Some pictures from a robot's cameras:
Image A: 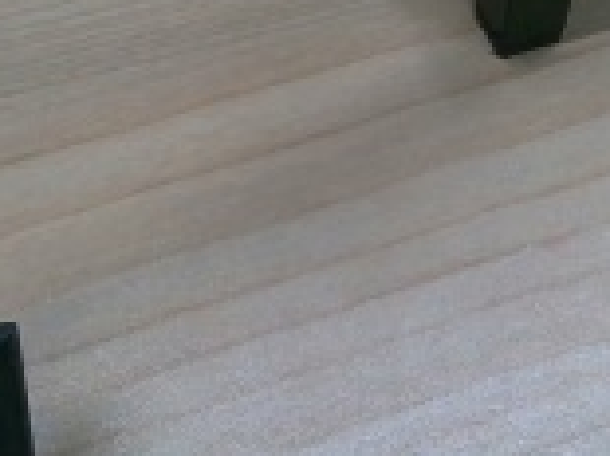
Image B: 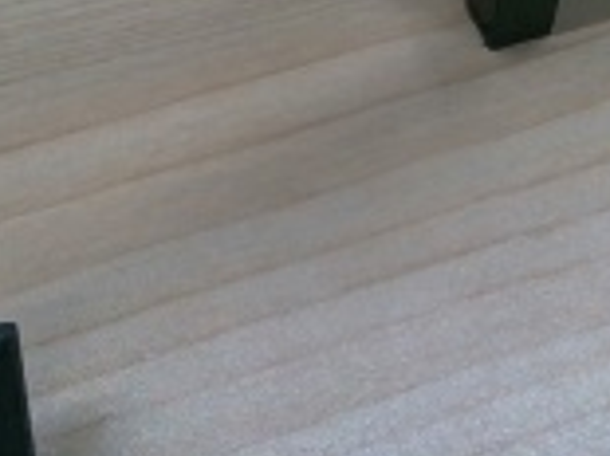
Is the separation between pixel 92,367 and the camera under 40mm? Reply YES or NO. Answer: NO
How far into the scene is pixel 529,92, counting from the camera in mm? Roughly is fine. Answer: Roughly 104mm
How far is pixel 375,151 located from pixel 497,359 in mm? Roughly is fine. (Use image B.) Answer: Roughly 29mm
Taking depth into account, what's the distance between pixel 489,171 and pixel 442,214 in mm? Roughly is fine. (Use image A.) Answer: Roughly 8mm
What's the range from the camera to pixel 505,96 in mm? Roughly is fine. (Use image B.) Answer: Roughly 103mm
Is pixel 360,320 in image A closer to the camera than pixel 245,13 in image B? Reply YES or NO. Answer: YES
